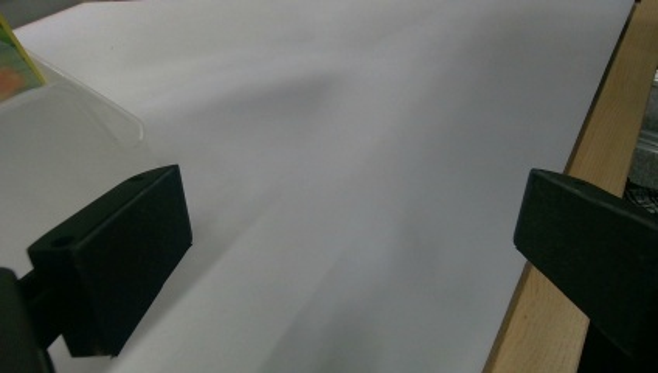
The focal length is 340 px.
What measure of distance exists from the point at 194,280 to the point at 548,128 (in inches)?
8.89

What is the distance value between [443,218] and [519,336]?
0.201 ft

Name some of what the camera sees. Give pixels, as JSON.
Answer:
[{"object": "container", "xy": [86, 117]}]

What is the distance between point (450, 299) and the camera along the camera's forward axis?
0.147 meters

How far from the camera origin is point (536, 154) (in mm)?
199

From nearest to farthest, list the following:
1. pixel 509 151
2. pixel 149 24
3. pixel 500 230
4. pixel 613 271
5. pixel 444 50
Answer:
pixel 613 271 → pixel 500 230 → pixel 509 151 → pixel 444 50 → pixel 149 24

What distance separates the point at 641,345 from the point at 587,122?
204 mm

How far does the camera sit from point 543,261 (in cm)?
8.7

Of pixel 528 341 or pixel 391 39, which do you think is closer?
pixel 528 341

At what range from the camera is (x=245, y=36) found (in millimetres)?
314

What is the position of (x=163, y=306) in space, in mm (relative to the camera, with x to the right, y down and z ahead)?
(-75, 54, 151)

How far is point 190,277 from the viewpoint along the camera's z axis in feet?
0.526

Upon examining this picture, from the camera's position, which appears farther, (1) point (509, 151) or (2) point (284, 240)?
(1) point (509, 151)

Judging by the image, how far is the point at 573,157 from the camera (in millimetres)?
199

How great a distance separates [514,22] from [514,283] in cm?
26.0

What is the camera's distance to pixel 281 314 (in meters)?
0.146

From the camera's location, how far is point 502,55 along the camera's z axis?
0.271 meters

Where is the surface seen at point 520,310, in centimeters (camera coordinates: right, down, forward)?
(8.2, 5.3, 14.4)
